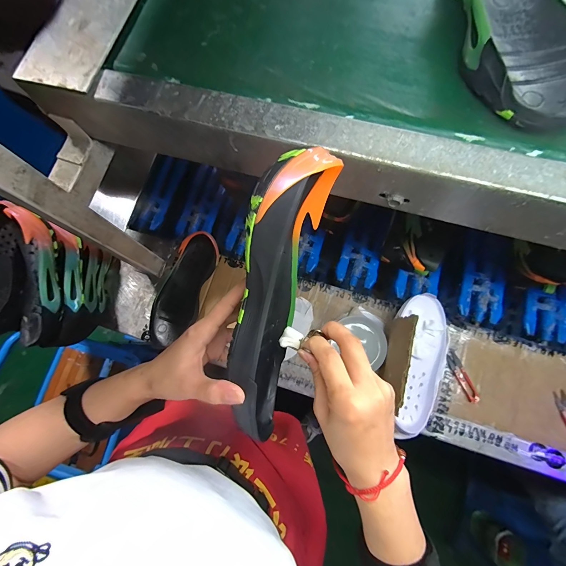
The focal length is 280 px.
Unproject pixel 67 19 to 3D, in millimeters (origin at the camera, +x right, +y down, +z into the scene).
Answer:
(-244, -297, 324)

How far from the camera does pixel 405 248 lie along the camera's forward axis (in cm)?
62.5

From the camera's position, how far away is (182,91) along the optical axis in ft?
0.987

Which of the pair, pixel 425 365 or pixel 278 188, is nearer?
pixel 278 188

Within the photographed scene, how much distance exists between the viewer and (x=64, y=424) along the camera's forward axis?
0.278 metres

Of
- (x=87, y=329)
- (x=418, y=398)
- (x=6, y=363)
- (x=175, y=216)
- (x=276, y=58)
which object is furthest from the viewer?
(x=6, y=363)

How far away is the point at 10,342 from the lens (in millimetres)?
756

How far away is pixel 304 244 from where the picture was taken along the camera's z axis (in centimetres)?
68.3

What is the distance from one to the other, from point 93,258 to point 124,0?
45.6 cm

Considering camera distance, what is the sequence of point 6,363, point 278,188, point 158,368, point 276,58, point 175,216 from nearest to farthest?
point 278,188 < point 158,368 < point 276,58 < point 175,216 < point 6,363

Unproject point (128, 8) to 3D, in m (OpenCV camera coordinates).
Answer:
(-0.174, -0.308, 0.325)

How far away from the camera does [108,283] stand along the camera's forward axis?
26.18 inches

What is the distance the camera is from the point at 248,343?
0.762ft

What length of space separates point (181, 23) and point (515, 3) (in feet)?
1.117

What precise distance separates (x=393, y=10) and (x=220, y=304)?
1.202ft

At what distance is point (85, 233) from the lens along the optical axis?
0.422m

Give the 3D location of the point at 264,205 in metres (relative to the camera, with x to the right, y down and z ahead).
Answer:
(-0.013, -0.055, 0.203)

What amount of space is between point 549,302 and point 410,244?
34.2 centimetres

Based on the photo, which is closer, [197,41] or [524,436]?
[197,41]

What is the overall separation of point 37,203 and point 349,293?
0.539 m

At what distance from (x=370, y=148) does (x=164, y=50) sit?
0.252 meters

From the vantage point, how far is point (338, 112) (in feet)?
0.943
